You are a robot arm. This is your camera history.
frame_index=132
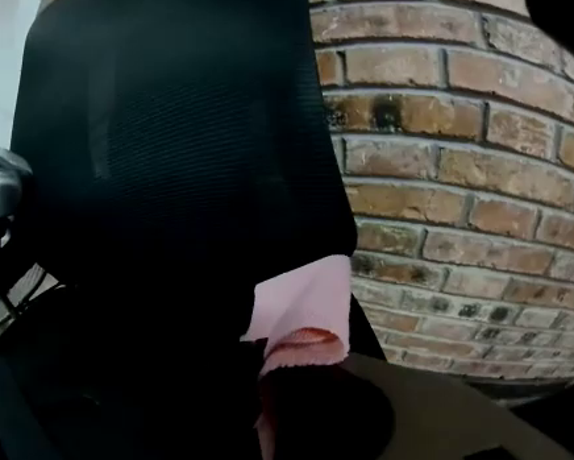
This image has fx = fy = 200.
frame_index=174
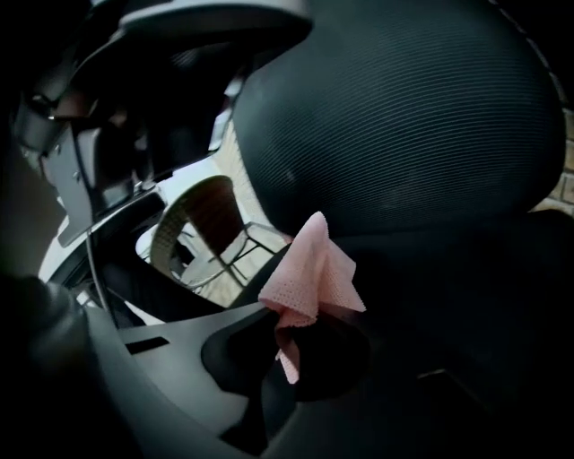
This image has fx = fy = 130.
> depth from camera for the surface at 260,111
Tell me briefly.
The camera is 14.8 cm from the surface at 260,111.
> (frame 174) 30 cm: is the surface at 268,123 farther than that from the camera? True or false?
false
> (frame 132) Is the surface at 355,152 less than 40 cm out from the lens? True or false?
true
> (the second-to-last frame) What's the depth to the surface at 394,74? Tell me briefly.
It's 19.4 cm away.
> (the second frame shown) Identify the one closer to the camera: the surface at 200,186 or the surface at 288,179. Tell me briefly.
The surface at 288,179, I think.
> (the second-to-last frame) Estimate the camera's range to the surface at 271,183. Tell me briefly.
The surface at 271,183 sits about 16.1 cm away.
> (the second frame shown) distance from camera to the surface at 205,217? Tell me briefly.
It's roughly 43.4 cm from the lens.
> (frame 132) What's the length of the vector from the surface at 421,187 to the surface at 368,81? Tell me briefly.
15.3 cm or so.
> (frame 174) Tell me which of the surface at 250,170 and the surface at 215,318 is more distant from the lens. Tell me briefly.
The farther one is the surface at 250,170.
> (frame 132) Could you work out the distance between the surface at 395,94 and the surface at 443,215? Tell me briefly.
17.2 cm or so.
